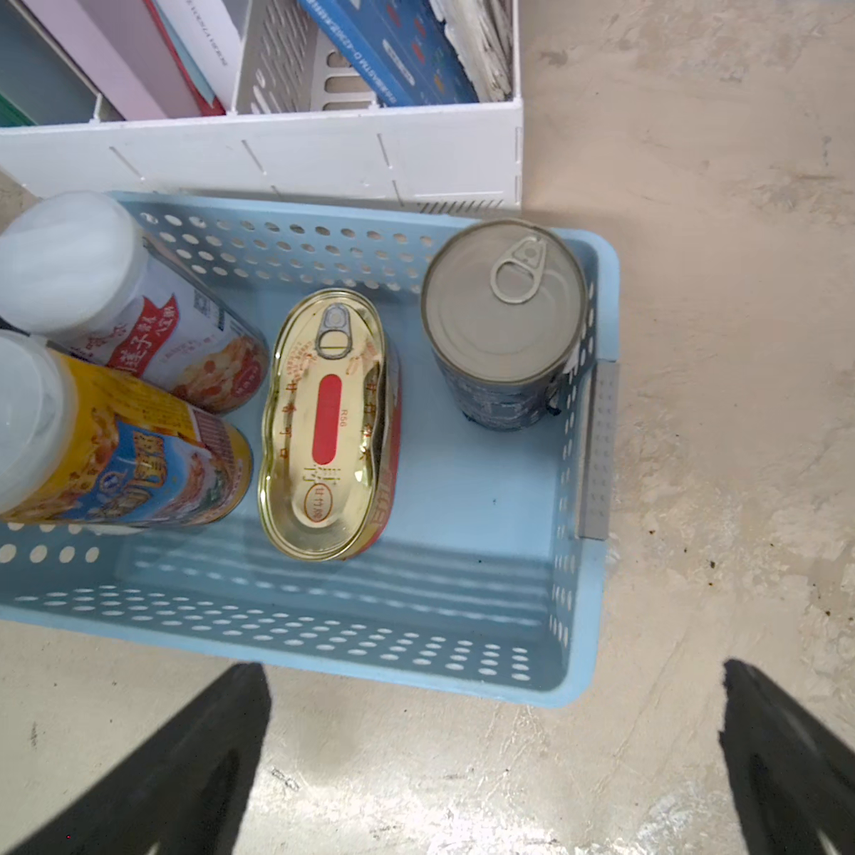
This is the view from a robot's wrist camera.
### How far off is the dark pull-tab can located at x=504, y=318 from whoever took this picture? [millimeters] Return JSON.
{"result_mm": 215}

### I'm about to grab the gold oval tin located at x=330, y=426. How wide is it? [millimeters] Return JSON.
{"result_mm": 77}

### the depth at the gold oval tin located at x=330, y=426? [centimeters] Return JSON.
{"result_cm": 27.5}

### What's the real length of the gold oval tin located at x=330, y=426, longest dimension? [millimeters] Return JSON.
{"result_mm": 148}

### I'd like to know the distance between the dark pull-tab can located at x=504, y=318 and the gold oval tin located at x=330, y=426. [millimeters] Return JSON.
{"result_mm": 123}

